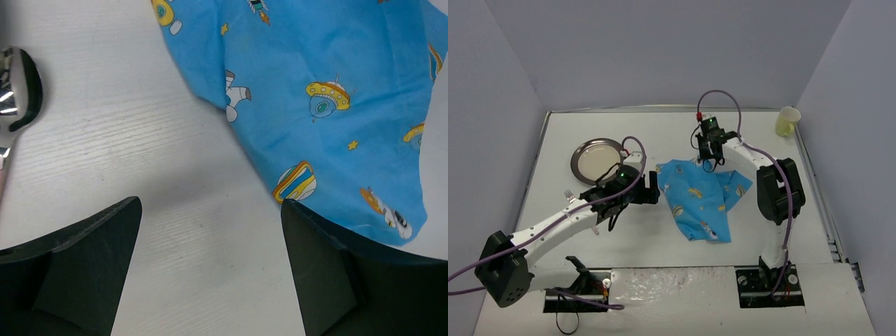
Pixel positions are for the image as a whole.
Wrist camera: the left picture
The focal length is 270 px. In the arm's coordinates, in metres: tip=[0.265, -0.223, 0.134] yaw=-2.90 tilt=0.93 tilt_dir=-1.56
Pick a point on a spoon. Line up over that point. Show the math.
Spoon: at (21, 88)
Going straight down, the gripper lands at: (177, 192)
Offset right in the image: about -0.124 m
Offset up in the image: about 0.081 m
Image right, in the arm's axes = (cos(yaw), sin(yaw)) = (cos(-2.90), sin(-2.90)) = (-0.971, -0.239)
Image up, in the arm's axes = (-sin(yaw), cos(yaw)) = (0.239, -0.971)
Move = offset right * image right + offset up * image up = -0.124 * (-0.971, -0.239) + 0.081 * (0.239, -0.971) = (0.140, -0.049) m
Goal = tip + move = (0.265, -0.223) + (0.140, -0.049) = (0.405, -0.272) m
Distance to move = sqrt(0.140^2 + (-0.049)^2) = 0.148 m
Already lined up (within 0.02 m)? 0.148 >= 0.02, so no
